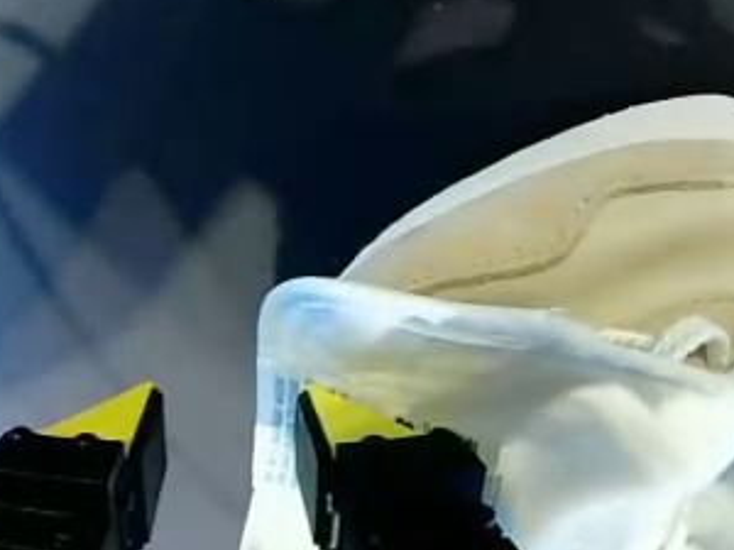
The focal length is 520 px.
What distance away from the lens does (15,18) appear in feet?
0.47

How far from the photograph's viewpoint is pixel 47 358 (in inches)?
8.01

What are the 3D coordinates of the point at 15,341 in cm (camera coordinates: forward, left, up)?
(20.5, 16.3, -3.8)

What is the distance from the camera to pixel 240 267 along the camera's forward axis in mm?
166

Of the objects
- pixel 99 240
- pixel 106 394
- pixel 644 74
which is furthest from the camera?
pixel 106 394

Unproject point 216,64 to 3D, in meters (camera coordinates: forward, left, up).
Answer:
(0.141, 0.044, 0.063)

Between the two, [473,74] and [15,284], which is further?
[15,284]

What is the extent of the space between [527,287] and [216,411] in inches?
4.96

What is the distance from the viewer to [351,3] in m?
0.13

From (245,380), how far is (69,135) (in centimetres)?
11.1

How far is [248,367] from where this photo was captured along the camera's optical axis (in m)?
0.18

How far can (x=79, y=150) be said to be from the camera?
0.526 ft

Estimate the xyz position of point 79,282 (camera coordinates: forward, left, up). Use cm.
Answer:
(18.2, 11.2, -0.6)

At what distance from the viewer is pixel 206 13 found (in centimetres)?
13.5

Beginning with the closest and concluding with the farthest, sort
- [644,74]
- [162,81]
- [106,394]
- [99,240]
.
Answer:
[644,74], [162,81], [99,240], [106,394]

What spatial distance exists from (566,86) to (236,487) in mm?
195

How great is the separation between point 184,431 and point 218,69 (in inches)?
5.70

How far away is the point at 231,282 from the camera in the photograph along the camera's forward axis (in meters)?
0.17

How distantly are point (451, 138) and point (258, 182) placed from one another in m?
0.06

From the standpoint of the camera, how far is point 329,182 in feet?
0.49

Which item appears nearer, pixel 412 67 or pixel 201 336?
pixel 412 67

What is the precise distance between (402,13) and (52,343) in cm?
19.6

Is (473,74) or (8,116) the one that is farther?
(8,116)
